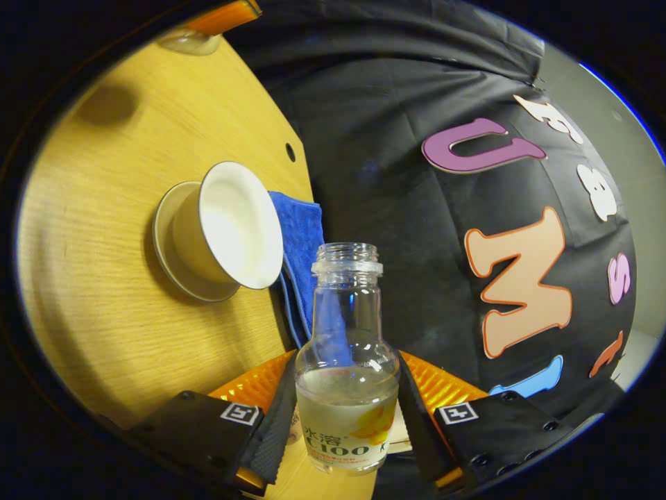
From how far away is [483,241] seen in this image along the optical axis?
1.429 feet

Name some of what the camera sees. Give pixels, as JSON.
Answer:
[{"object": "uncovered teacup", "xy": [232, 225]}]

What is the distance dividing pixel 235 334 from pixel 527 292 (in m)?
0.599

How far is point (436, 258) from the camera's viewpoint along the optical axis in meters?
0.476

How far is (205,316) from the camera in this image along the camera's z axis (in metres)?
0.139

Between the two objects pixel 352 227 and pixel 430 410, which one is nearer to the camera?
pixel 430 410

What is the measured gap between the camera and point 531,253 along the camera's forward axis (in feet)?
1.262

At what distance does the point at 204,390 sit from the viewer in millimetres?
102

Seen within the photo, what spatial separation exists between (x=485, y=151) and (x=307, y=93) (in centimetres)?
70.5

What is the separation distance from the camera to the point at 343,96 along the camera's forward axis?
64.7 cm

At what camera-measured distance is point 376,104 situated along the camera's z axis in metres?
0.614

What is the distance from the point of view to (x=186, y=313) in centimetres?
12.2

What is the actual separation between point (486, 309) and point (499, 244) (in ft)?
0.588

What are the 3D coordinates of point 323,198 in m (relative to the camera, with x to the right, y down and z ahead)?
(-0.028, -0.164, 0.612)

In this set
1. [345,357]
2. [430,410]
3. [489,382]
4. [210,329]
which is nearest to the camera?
[430,410]

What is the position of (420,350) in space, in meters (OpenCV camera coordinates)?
(0.202, 0.270, 0.446)

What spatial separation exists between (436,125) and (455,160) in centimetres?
19.9

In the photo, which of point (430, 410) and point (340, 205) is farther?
point (340, 205)
